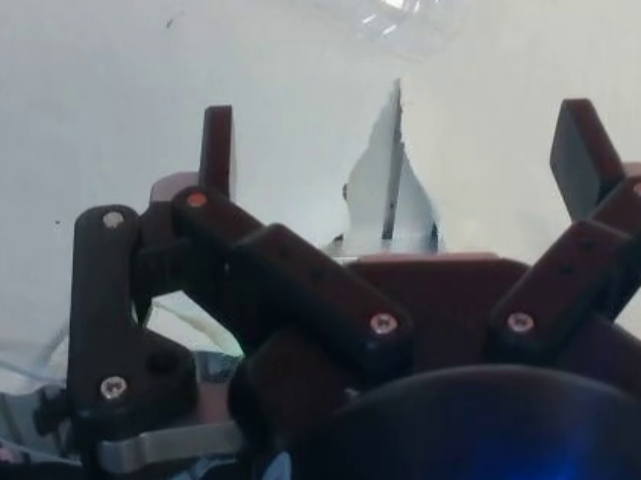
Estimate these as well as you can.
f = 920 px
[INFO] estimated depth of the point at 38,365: 83.4 centimetres
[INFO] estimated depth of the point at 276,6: 57.8 centimetres
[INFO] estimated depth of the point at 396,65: 61.8 centimetres
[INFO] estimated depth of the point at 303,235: 70.7 centimetres
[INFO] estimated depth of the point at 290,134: 65.6 centimetres
